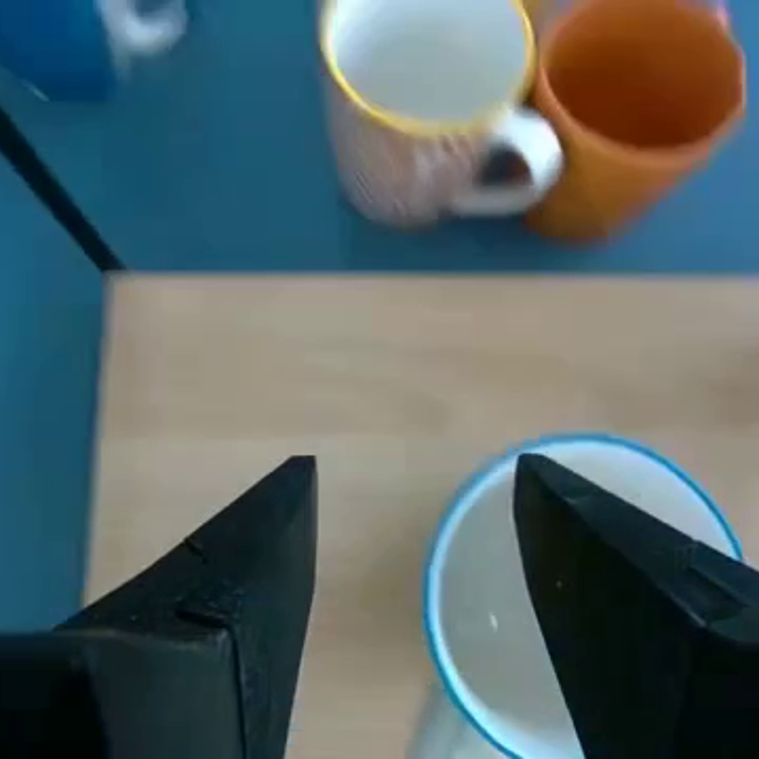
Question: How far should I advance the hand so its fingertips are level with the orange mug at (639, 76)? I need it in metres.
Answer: 0.244 m in the pointing direction.

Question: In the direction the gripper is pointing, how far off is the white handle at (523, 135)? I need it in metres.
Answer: Still 0.193 m.

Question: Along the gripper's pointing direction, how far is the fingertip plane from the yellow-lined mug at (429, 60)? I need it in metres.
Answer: Approx. 0.211 m.

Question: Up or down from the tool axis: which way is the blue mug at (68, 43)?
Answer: The gripper should go up.

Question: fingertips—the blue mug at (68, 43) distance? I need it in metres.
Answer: Something like 0.312 m.

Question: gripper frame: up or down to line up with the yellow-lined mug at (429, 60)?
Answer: It's up in the gripper's frame.

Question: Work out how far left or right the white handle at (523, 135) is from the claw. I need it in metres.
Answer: Maybe 0.051 m to the right.

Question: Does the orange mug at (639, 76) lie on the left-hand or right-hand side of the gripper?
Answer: Pretty sure it's right.

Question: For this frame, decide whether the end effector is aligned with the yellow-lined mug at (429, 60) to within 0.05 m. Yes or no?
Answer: No.

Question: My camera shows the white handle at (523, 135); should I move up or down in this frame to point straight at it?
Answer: I'd say up.

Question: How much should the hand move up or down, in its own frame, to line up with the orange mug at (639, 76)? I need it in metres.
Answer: The gripper should go 0.072 m up.

